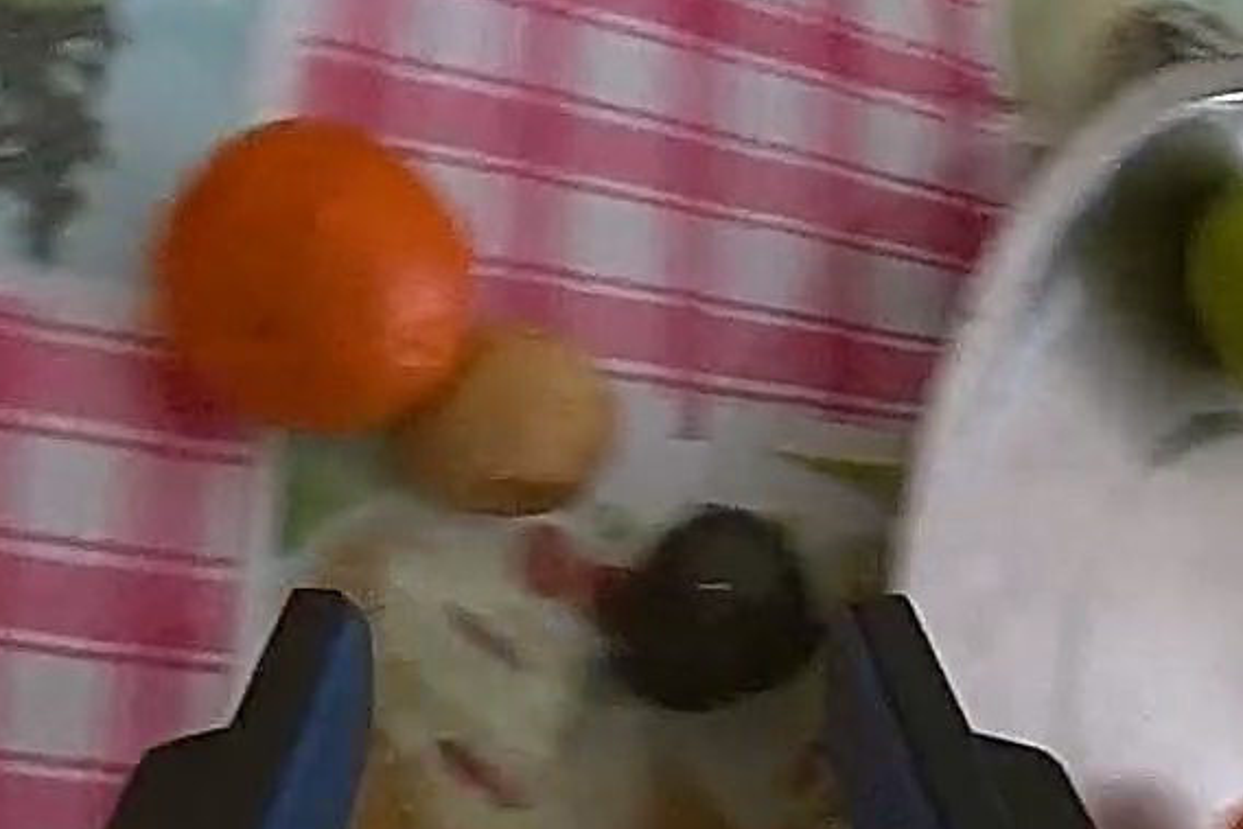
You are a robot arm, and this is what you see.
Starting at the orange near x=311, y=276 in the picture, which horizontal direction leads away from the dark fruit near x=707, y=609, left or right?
left
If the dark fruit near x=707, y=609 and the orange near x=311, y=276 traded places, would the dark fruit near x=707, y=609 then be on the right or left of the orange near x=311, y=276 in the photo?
left
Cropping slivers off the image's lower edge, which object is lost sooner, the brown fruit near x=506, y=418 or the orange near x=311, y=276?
the brown fruit
